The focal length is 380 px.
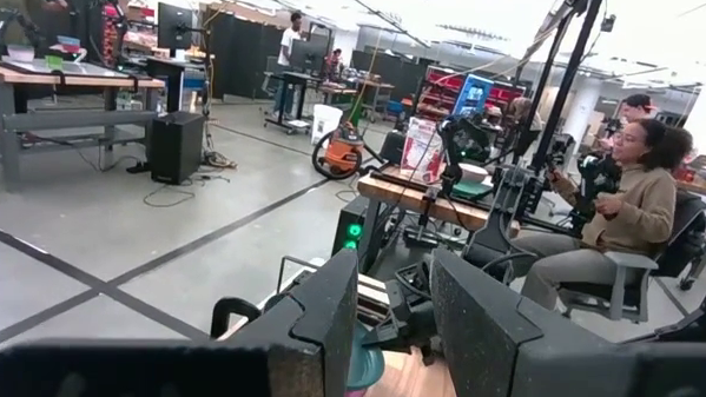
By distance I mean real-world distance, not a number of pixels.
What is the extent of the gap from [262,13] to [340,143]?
2555mm

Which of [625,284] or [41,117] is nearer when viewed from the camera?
[625,284]

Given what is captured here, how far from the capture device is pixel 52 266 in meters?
2.183

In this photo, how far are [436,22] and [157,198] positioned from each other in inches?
162.01

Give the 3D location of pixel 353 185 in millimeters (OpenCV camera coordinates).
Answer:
(4, -161, 4751)

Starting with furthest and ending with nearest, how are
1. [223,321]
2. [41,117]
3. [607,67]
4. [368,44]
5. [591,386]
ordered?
1. [368,44]
2. [607,67]
3. [41,117]
4. [223,321]
5. [591,386]

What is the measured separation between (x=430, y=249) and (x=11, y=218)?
2.846m

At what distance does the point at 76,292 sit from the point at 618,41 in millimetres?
5710

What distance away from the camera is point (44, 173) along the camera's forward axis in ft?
10.895

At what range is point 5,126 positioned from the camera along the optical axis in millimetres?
2868

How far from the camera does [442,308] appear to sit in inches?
3.67

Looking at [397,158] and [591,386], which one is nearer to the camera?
[591,386]

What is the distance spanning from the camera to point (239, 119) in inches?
252.84

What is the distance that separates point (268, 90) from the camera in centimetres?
645.3

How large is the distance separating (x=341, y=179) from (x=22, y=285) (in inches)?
131.33

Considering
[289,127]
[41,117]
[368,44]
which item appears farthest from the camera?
[289,127]

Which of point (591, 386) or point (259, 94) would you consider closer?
point (591, 386)

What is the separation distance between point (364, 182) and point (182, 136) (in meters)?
2.316

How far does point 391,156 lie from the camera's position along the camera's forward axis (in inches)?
90.48

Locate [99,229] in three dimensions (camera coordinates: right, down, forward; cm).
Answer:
(-174.4, 21.1, 265.8)

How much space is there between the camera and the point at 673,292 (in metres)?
3.517

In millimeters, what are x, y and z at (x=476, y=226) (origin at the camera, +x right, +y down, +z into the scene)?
(573, 131, 1747)

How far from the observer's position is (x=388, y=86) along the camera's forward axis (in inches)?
214.15
